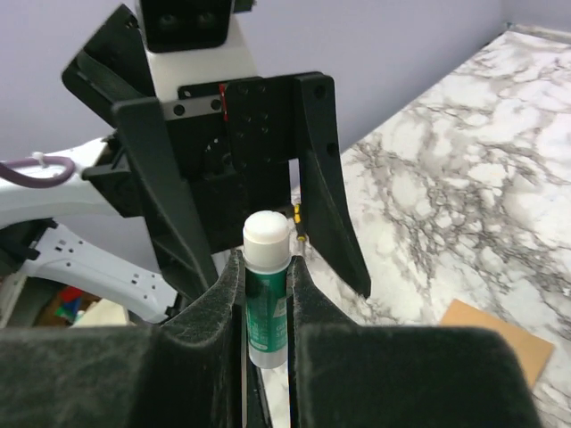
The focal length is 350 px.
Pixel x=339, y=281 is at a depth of 56 centimeters.
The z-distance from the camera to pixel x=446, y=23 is 69 centimeters.
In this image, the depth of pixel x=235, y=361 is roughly 8 centimeters.
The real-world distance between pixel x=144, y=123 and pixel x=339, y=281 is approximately 45 centimeters.
